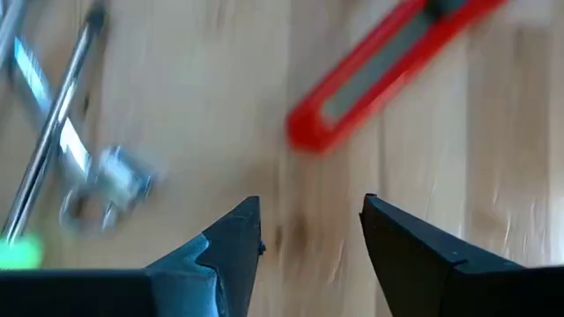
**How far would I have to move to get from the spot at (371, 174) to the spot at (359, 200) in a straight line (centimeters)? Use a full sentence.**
As the crow flies, the spot at (371, 174) to the spot at (359, 200) is 1.3 cm.

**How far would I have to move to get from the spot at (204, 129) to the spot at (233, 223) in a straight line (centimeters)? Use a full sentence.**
As the crow flies, the spot at (204, 129) to the spot at (233, 223) is 6.2 cm.

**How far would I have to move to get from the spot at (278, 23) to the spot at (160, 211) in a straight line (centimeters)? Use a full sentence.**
As the crow flies, the spot at (278, 23) to the spot at (160, 211) is 10.2 cm.

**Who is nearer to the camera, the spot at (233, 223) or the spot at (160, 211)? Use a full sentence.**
Comparing the spot at (233, 223) with the spot at (160, 211), the nearer to the camera is the spot at (233, 223).

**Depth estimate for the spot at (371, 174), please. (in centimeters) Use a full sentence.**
Measured from the camera, the spot at (371, 174) is 13.5 cm away.

